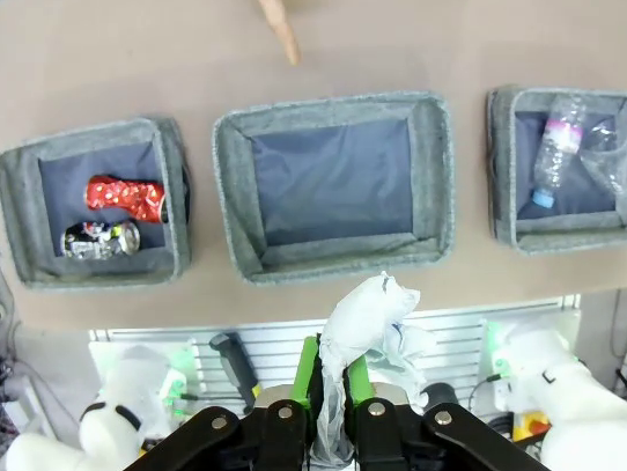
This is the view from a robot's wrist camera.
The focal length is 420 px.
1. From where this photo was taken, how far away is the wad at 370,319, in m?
Roughly 0.128 meters.
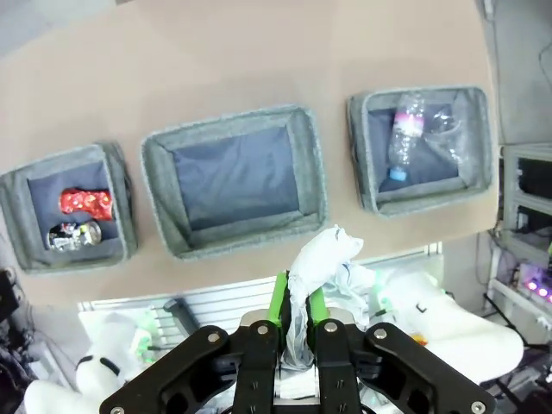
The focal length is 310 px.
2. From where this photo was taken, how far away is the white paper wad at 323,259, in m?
Roughly 0.128 meters.
